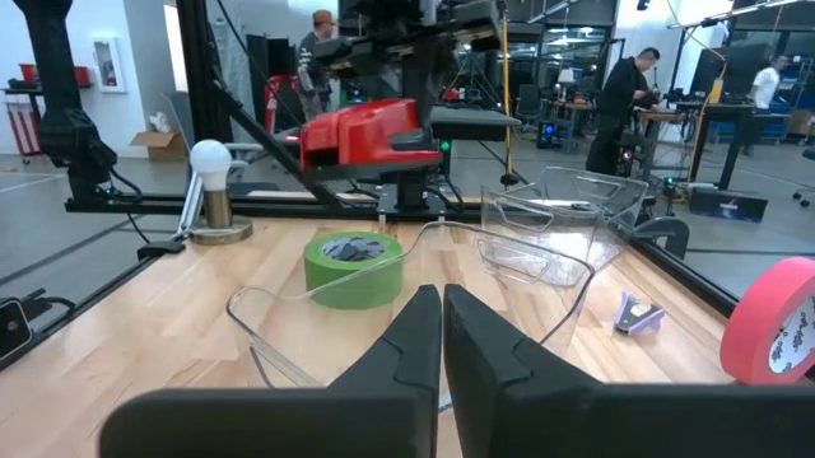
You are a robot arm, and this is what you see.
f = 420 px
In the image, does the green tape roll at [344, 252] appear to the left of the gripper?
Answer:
yes
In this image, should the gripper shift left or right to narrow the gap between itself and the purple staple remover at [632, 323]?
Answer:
right
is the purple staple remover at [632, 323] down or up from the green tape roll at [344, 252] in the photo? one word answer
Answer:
down
